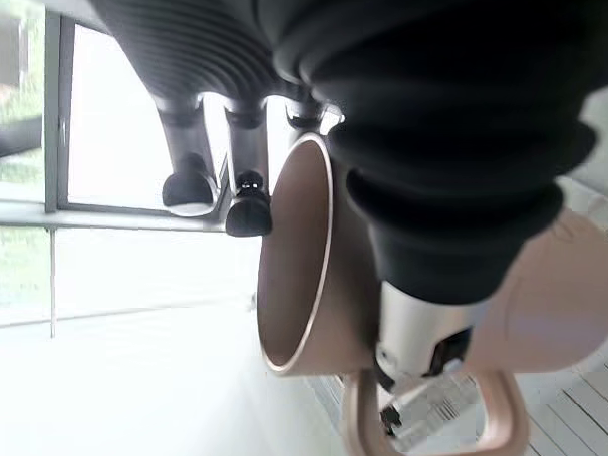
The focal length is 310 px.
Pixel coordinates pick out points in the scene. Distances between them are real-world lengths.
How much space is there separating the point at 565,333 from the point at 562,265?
1.04 inches

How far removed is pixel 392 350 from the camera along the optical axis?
0.291ft

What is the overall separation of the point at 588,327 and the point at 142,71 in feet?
0.573

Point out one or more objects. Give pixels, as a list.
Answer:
- side handle (433,428)

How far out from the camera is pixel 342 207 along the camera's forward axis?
0.297 feet

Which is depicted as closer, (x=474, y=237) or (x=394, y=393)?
(x=474, y=237)

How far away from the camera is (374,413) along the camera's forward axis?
98 millimetres

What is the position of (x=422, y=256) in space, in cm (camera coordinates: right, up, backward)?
(2.4, -0.6, -6.2)

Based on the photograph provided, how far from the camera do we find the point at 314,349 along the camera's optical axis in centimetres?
9.7

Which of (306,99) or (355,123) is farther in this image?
(306,99)

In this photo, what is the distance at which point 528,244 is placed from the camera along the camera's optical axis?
0.353 feet

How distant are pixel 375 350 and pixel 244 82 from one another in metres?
0.090

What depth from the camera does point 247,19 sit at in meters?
0.064

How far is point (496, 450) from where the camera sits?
0.115m

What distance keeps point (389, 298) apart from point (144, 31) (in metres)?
0.087

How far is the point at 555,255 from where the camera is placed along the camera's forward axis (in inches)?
4.27

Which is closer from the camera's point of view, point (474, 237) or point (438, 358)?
point (474, 237)

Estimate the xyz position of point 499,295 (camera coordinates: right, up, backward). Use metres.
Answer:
(0.066, -0.023, -0.103)
